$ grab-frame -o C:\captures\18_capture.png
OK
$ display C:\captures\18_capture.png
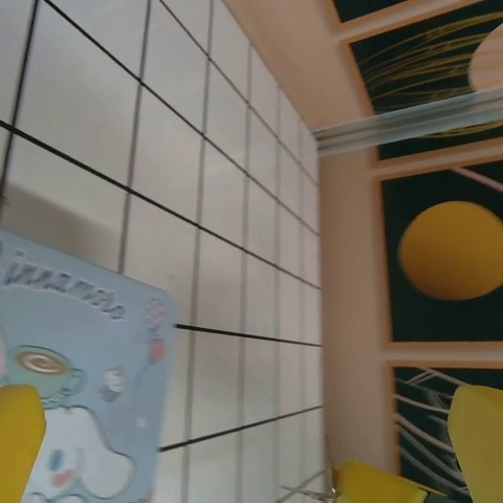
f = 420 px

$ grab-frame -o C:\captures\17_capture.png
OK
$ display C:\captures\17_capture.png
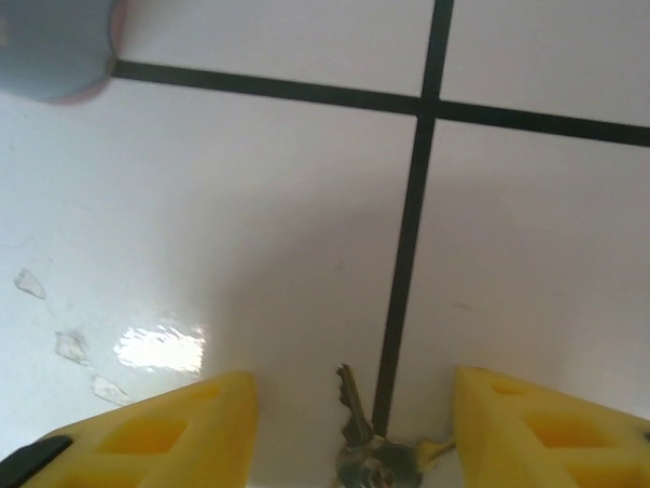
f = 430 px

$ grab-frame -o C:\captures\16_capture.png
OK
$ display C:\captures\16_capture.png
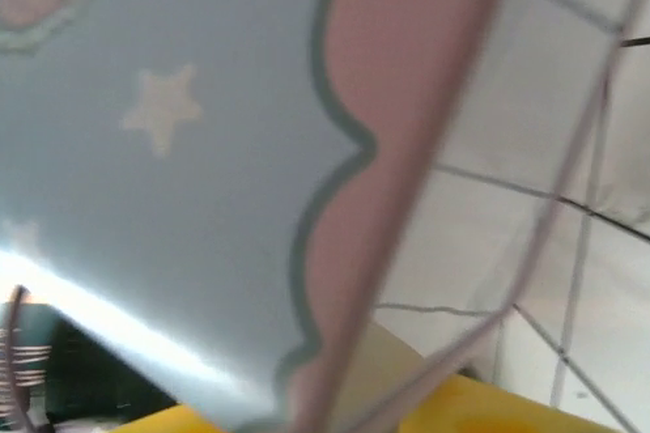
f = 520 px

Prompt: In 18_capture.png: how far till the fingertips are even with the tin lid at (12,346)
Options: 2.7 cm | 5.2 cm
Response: 5.2 cm

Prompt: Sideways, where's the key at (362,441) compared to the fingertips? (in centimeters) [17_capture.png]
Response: Right by 0.2 cm

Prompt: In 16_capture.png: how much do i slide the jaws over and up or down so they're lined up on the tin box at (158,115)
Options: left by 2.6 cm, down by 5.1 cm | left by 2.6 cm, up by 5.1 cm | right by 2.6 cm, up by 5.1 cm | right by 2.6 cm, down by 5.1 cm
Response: left by 2.6 cm, up by 5.1 cm

